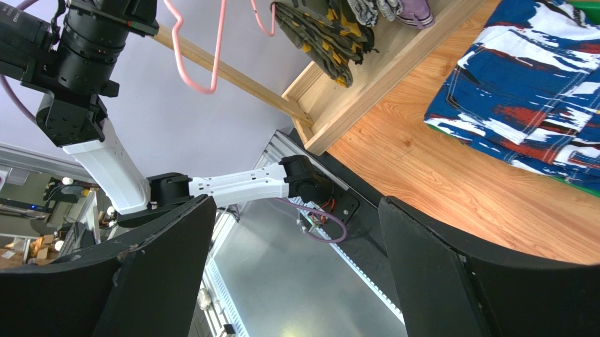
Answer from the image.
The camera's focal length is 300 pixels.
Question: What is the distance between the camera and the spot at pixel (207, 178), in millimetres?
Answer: 592 millimetres.

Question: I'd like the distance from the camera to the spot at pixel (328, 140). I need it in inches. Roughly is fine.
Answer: 30 inches.

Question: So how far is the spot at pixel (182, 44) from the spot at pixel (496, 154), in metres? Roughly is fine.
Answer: 0.58 metres.

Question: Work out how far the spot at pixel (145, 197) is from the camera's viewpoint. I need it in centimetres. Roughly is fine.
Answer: 53 centimetres.

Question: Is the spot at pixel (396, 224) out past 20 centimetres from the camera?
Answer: No.

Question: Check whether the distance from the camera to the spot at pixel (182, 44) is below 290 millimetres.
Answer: No.

